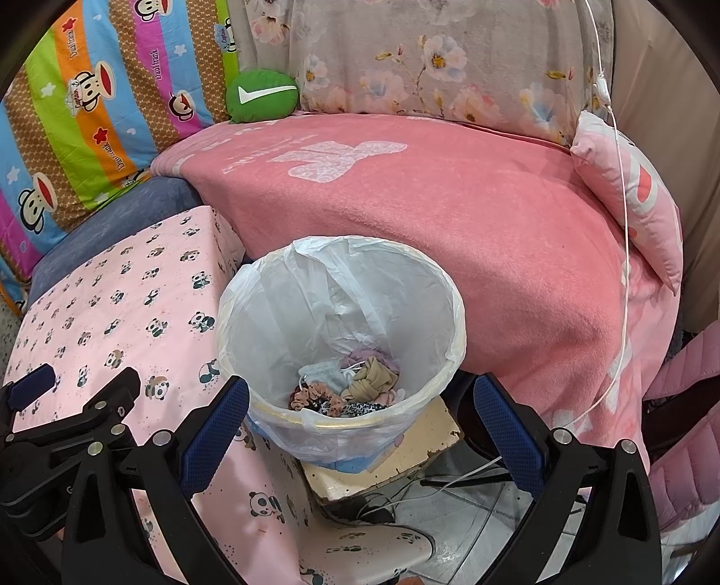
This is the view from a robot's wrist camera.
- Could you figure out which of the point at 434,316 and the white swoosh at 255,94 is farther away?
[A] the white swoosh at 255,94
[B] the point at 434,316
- [A] the white swoosh at 255,94
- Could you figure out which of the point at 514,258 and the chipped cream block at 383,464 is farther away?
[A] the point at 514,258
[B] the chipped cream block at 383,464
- [B] the chipped cream block at 383,464
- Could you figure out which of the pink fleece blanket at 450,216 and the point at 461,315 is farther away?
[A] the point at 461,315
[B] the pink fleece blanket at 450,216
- [B] the pink fleece blanket at 450,216
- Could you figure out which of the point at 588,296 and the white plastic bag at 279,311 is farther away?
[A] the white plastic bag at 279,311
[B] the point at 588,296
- [A] the white plastic bag at 279,311
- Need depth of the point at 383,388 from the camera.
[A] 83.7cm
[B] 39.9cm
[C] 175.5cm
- [B] 39.9cm
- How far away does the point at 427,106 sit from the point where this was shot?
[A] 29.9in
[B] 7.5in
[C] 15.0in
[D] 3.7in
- [A] 29.9in
